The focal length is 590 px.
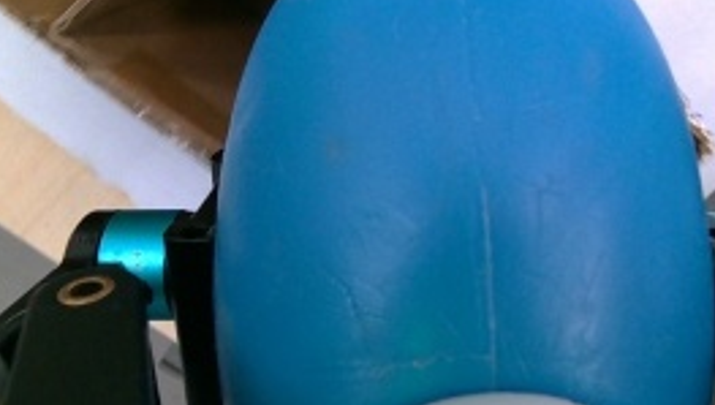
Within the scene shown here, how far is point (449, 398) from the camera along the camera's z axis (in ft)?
0.198

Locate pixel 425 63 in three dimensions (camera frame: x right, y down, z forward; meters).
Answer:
(0.008, -0.017, 0.070)

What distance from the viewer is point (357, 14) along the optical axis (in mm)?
75

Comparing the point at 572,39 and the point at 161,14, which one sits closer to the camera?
the point at 572,39

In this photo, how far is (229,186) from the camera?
7.7 centimetres

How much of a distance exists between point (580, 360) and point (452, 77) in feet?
0.113

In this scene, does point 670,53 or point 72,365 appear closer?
point 72,365

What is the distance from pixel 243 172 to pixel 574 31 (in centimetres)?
4.6

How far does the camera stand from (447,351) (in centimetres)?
6.2

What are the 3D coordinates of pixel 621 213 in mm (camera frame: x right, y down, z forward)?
(30, 1, 66)

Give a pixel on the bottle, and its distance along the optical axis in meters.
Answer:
(463, 197), 0.066 meters

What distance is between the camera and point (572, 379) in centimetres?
6.1

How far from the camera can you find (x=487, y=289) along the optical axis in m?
0.063

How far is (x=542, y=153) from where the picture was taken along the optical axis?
0.219 ft

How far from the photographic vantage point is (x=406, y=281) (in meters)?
0.064

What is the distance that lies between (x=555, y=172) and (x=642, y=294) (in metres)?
0.017

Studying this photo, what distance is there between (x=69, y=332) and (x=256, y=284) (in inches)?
0.83
